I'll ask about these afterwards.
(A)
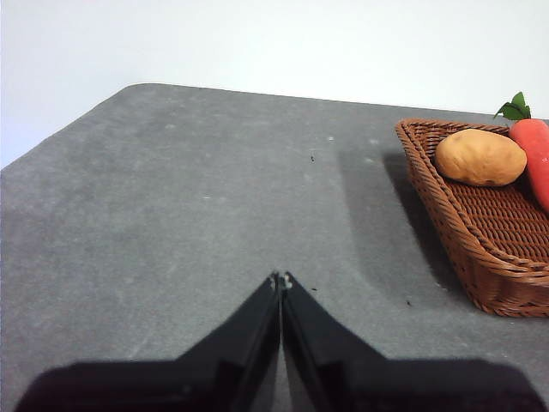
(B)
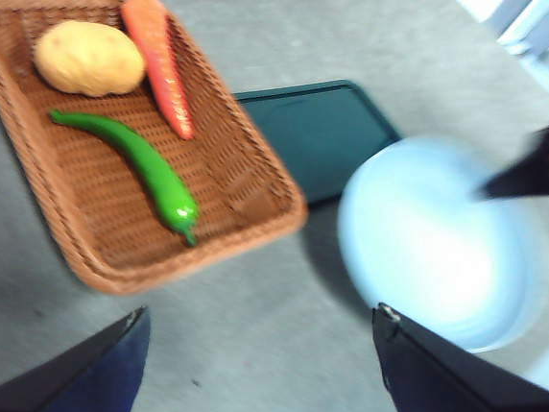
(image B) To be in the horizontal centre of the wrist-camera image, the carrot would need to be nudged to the right.
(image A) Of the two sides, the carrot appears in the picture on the right.
